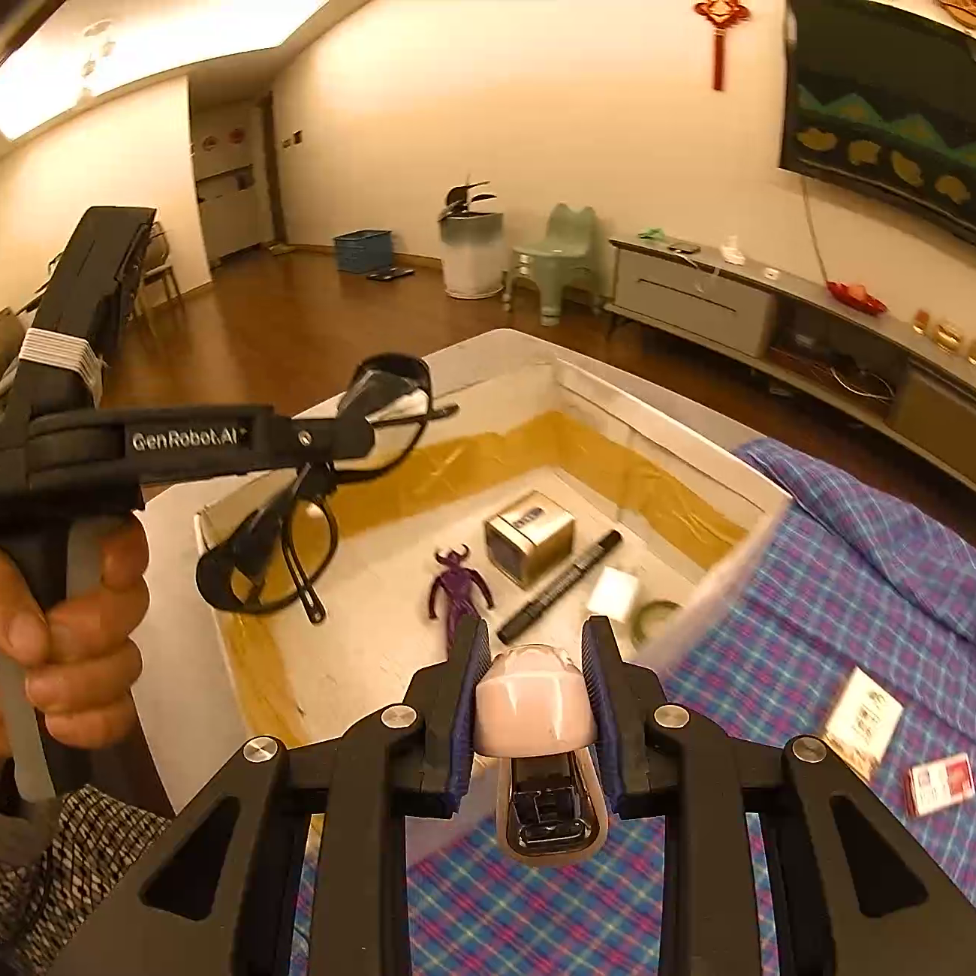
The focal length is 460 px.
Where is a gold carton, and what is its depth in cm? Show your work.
Pixel: (528, 537)
Opposite edges: (495, 564), (563, 509)
Apparent span = sqrt((563 - 495)**2 + (564 - 509)**2) = 87 px
True span ~ 6.7 cm
Depth = focal length * true span / apparent span = 460 * 6.7 / 87 = 35.4 cm
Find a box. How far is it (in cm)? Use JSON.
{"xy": [608, 391], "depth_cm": 33.6}
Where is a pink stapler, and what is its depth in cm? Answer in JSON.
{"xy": [537, 712], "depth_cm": 8.3}
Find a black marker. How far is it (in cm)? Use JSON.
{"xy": [563, 582], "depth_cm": 33.8}
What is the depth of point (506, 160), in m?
1.841
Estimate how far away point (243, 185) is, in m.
3.422
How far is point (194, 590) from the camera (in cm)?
33.0
